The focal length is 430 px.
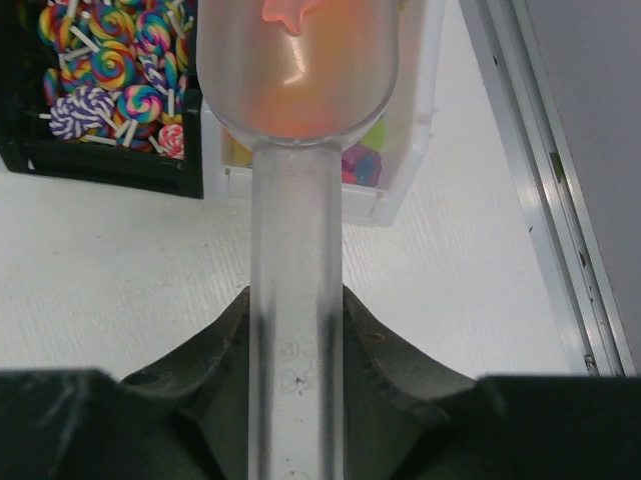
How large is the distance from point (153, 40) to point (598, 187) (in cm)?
33.0

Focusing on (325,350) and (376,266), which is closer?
(325,350)

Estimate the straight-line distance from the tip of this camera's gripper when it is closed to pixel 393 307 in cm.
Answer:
17.2

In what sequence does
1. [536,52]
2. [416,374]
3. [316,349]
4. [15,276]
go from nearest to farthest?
[416,374] → [316,349] → [15,276] → [536,52]

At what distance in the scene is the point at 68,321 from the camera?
0.290 metres

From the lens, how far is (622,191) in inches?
12.40

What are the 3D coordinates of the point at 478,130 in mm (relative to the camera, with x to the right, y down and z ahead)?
(114, -79, 318)

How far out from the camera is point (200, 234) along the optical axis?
29.9cm

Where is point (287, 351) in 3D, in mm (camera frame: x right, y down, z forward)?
(-9, 29, 113)

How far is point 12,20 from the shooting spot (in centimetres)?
22.9

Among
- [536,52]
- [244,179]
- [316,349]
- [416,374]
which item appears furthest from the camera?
[536,52]

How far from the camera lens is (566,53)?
0.316 meters

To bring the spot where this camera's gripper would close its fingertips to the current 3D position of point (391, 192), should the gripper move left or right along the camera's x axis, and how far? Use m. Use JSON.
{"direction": "right", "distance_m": 0.049}

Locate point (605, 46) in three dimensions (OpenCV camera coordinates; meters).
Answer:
(0.182, -0.124, 0.283)

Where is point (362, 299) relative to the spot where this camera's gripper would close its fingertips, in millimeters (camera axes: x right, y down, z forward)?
(37, 23, 158)

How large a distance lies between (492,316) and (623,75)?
0.175 metres

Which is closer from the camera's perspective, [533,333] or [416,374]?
[416,374]

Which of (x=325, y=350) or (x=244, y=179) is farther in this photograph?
(x=244, y=179)

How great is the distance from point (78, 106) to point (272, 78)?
19.7cm

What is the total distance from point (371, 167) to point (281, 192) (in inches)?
6.55

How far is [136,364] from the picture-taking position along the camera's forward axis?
292 millimetres

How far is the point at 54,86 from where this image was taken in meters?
0.257

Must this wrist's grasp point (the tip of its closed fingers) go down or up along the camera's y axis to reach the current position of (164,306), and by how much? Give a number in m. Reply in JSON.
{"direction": "down", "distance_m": 0.027}

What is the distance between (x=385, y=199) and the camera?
25.6 centimetres

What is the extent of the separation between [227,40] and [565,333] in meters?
0.334

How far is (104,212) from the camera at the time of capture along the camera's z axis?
29.3 cm
